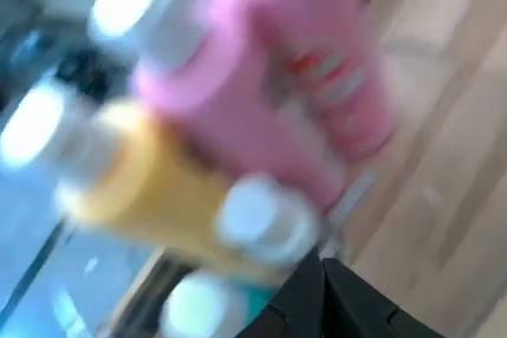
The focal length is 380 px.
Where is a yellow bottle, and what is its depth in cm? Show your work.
Position in the image: (137, 190)
Opposite edges: (131, 239), (169, 127)
Span in pixels = √((169 - 131)² + (239 - 127)²) = 118 px
True span ≈ 4.4 cm
Depth = focal length × true span / span in pixels = 380 × 4.4 / 118 = 14.2 cm
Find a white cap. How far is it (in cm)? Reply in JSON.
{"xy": [266, 219], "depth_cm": 14.9}
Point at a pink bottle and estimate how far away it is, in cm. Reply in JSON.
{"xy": [201, 76], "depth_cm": 12.9}
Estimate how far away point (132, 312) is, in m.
0.271
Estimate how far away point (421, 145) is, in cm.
23.8
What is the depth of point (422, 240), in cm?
22.1
